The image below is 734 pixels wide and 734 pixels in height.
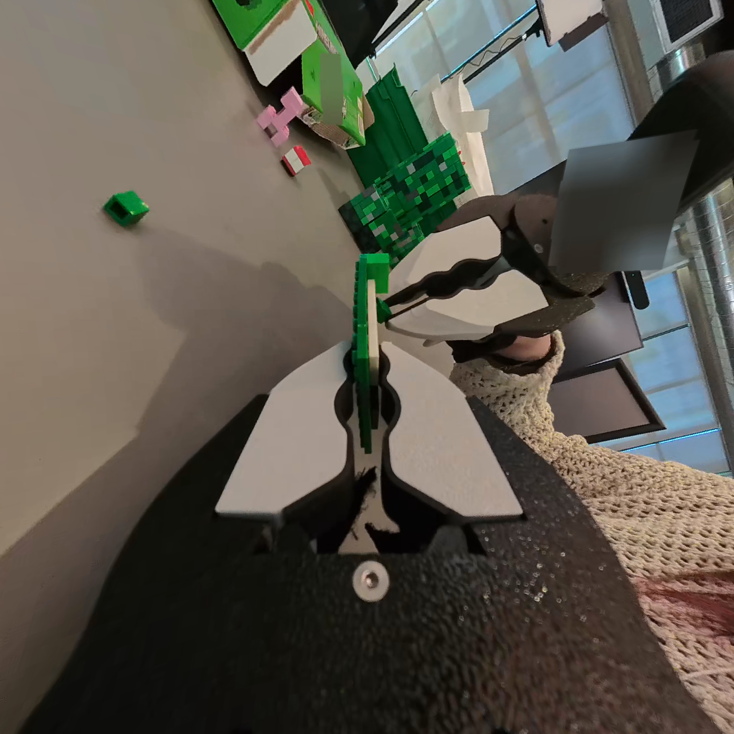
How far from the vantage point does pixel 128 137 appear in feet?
0.444

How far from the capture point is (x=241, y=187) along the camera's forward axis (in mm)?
201

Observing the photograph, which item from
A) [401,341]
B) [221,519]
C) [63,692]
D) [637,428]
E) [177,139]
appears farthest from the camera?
[637,428]

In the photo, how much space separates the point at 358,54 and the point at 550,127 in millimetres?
3088

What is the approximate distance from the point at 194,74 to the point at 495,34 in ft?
15.296

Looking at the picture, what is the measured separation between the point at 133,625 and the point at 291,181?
313 millimetres

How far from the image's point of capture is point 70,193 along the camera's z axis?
10.5 centimetres

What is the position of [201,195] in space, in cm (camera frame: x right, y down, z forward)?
(-8.8, -9.1, 16.3)

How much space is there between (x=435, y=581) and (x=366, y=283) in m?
0.103

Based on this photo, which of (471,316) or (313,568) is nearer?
(313,568)

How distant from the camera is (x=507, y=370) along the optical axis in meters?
0.282

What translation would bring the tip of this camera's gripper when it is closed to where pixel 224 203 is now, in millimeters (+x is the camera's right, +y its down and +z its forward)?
(-83, -86, 35)

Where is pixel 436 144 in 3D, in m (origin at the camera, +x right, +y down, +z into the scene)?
(0.079, -0.254, 0.352)

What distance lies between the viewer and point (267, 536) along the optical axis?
61mm

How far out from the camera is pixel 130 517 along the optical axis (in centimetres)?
8.5

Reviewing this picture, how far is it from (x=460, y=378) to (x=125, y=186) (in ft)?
0.938

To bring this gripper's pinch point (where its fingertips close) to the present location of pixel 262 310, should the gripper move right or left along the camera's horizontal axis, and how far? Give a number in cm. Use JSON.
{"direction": "left", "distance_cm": 5.8}

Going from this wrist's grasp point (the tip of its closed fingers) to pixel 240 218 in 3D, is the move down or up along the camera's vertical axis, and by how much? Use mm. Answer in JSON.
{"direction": "up", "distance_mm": 81}

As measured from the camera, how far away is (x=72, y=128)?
0.114 meters

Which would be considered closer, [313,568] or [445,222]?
[313,568]

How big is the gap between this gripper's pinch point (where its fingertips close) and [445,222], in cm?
9.2

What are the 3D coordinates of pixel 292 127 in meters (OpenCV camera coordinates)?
(-0.082, -0.263, 0.338)

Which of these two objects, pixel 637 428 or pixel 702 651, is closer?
pixel 702 651

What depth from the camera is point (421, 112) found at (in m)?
0.504

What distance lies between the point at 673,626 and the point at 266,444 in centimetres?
28.3

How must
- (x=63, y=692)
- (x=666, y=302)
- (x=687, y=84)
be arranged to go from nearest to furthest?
(x=63, y=692) < (x=687, y=84) < (x=666, y=302)

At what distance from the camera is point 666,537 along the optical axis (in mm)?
236
